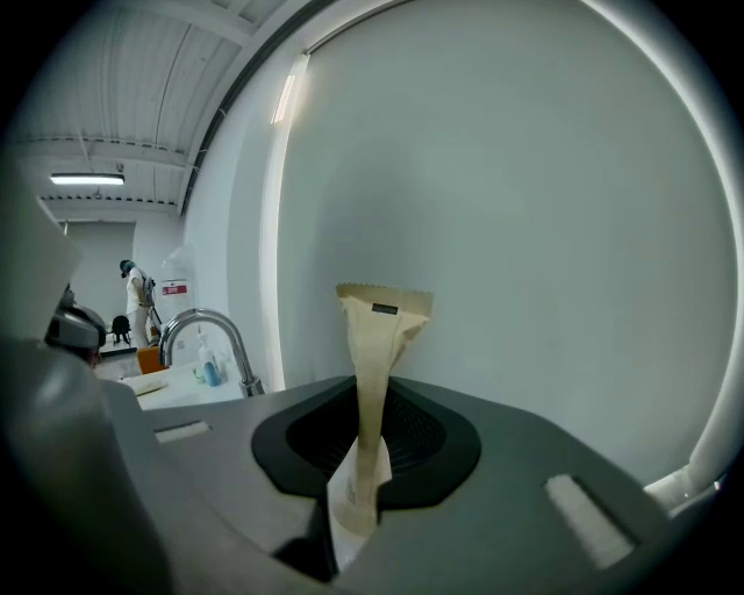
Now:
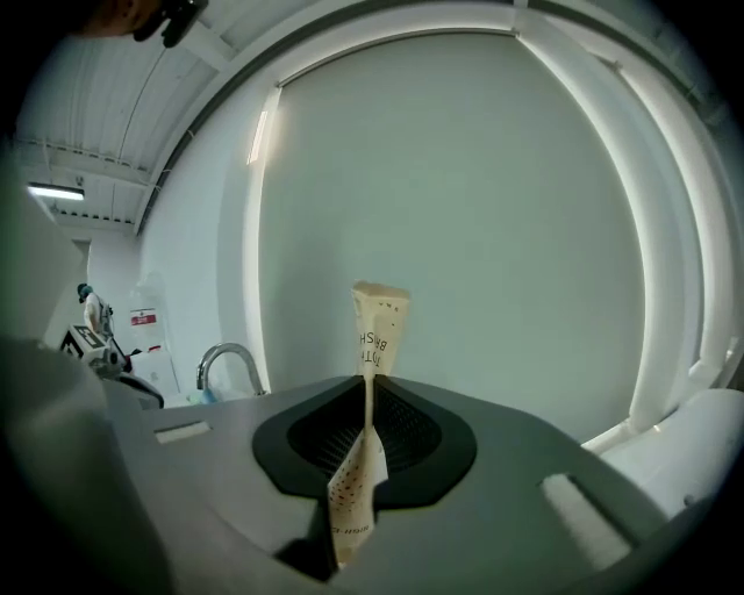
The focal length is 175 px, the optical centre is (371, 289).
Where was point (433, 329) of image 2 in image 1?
[490, 319]
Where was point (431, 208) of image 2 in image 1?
[491, 146]
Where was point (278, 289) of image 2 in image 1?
[294, 256]
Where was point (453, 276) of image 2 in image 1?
[527, 240]
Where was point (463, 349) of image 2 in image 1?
[529, 354]
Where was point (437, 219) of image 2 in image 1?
[501, 159]
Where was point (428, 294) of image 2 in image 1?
[488, 265]
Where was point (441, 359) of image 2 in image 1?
[495, 365]
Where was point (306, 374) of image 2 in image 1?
[317, 359]
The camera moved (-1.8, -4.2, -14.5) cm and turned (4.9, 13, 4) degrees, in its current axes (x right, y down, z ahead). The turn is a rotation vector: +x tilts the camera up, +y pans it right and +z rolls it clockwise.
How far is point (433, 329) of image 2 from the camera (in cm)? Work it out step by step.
Match in image 1: (490, 319)
Lens distortion: too large to triangulate
Depth ≈ 46.1 cm
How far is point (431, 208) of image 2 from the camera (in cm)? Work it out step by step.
Match in image 1: (491, 146)
Lens distortion: too large to triangulate
Depth ≈ 46.5 cm
